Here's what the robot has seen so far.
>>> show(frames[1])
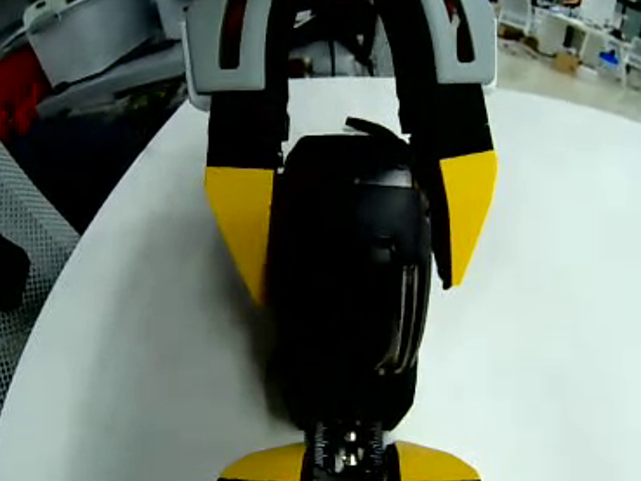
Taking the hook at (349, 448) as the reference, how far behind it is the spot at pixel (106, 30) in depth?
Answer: ~767 millimetres
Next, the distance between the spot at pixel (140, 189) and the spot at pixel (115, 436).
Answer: ~185 millimetres
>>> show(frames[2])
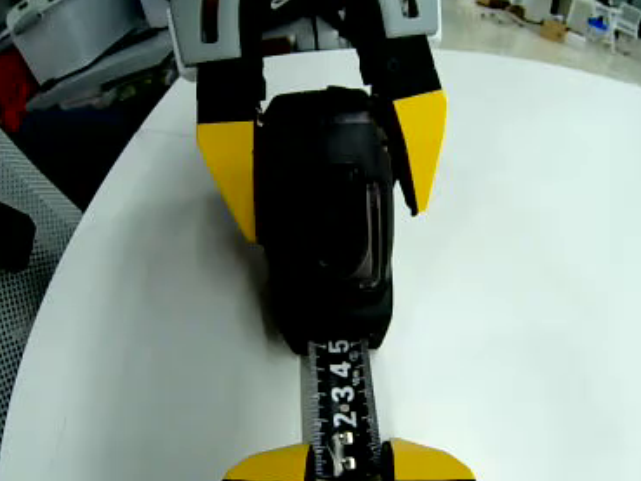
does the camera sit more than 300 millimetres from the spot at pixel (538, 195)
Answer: no
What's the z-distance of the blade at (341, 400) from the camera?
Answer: ~122 millimetres
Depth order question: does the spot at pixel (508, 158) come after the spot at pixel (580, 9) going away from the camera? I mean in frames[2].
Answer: no
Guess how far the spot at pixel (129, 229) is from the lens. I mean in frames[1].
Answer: ~218 millimetres
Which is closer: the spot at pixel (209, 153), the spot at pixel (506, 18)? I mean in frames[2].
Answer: the spot at pixel (209, 153)
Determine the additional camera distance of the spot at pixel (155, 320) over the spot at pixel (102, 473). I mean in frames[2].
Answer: ~51 millimetres
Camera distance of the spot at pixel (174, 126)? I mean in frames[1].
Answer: ~348 millimetres
